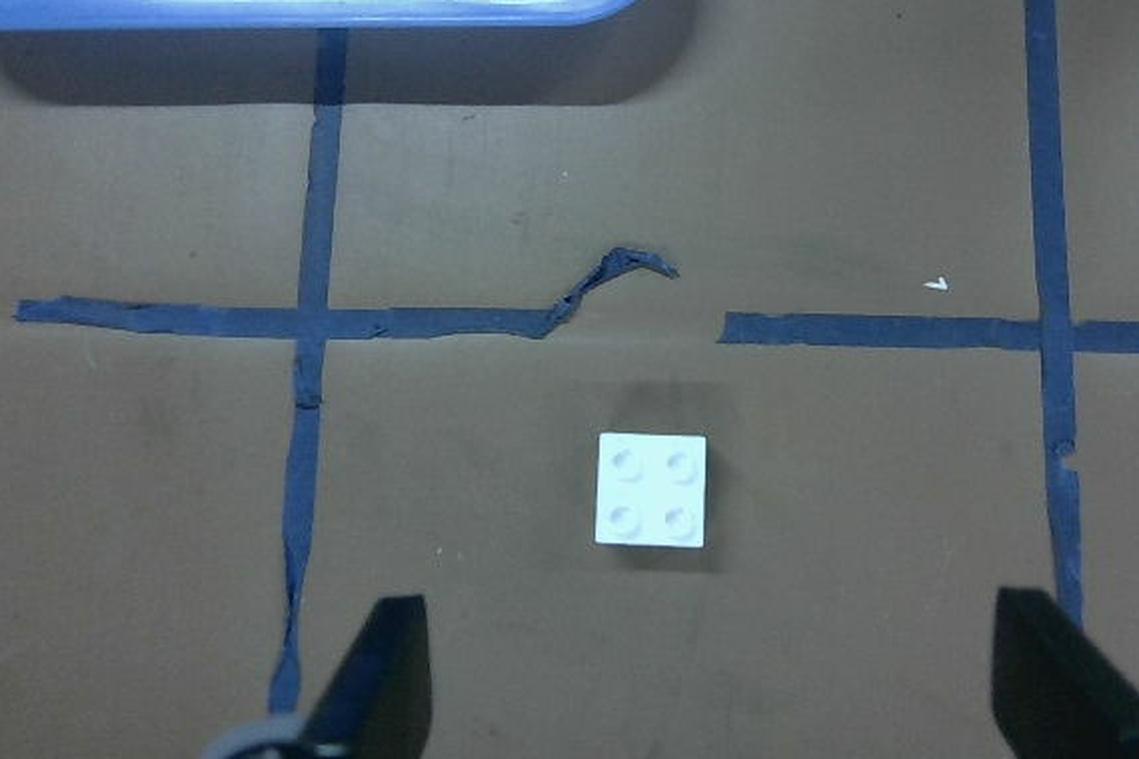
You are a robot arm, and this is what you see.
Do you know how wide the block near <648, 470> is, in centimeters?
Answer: 3.1 cm
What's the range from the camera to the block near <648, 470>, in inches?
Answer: 10.8 in
